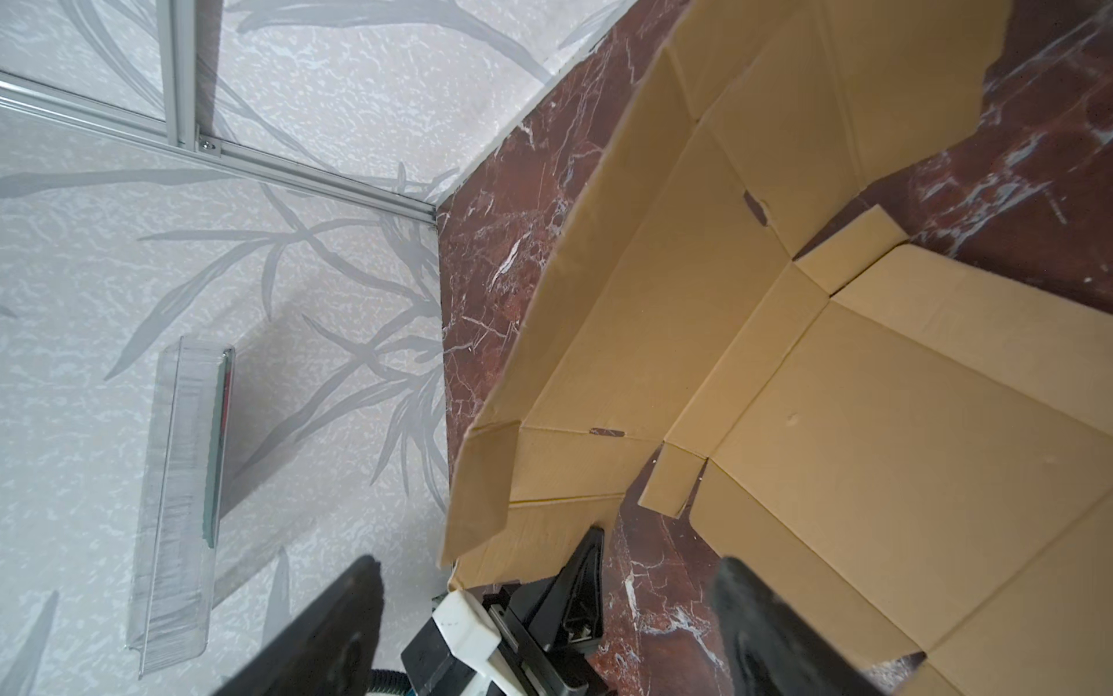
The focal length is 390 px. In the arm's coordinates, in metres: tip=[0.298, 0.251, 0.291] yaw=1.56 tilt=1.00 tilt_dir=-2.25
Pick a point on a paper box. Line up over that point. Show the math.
Paper box: at (873, 421)
Spot straight below the gripper: (856, 456)
Gap right in the image ≈ 0.010 m
Gap up in the image ≈ 0.022 m
Image right, in the arm's axes = (cos(yaw), sin(yaw)) = (cos(1.56), sin(1.56)) = (0.011, 1.000)
Image up, in the arm's axes = (-sin(yaw), cos(yaw)) = (-1.000, 0.011)
Move = gap right × image right + gap up × image up = 0.010 × (0.011, 1.000) + 0.022 × (-1.000, 0.011) = (-0.022, 0.010) m
New position = tip + move = (0.298, 0.251) + (-0.022, 0.010) = (0.276, 0.261) m
Length of the move = √((-0.022)² + 0.010²) = 0.024 m
Lined up already (within 0.02 m)? 0.024 ≥ 0.02, so no
